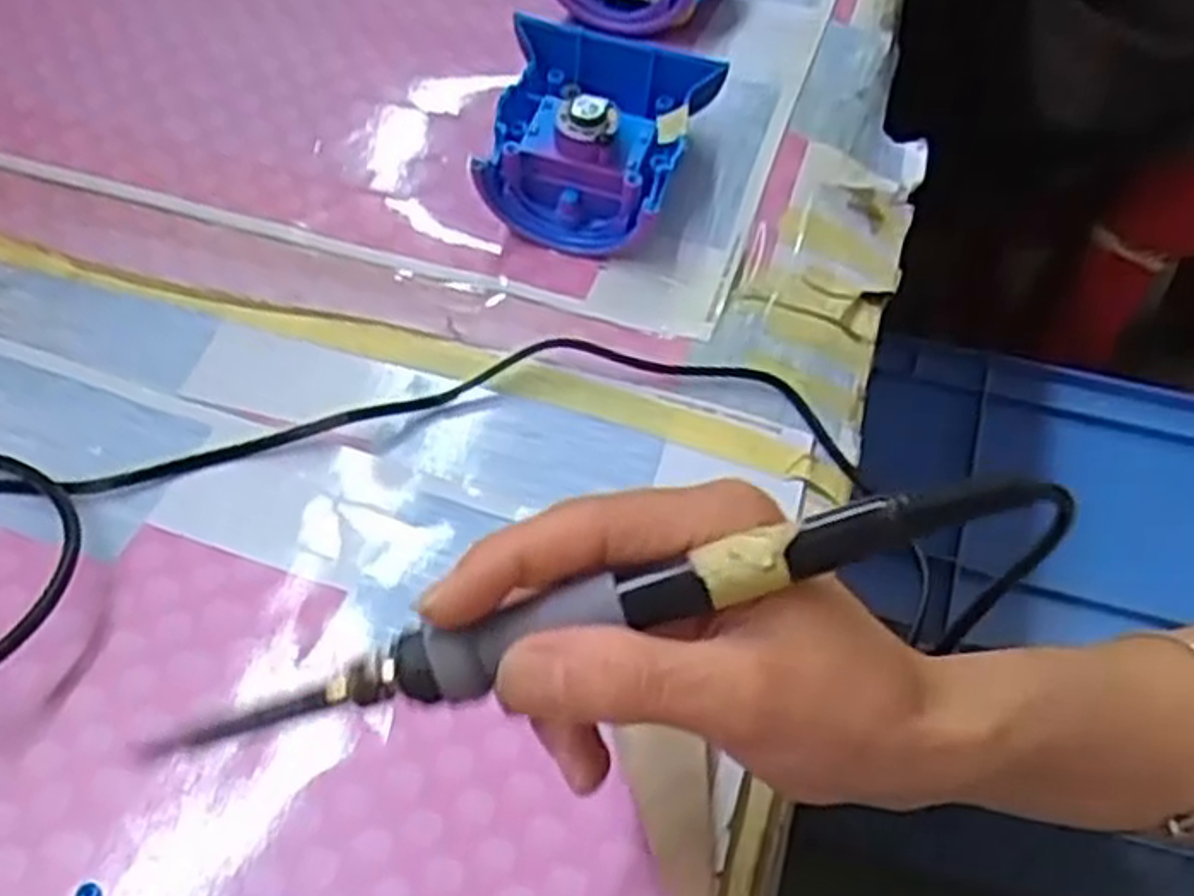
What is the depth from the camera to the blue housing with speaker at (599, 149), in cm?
49.2
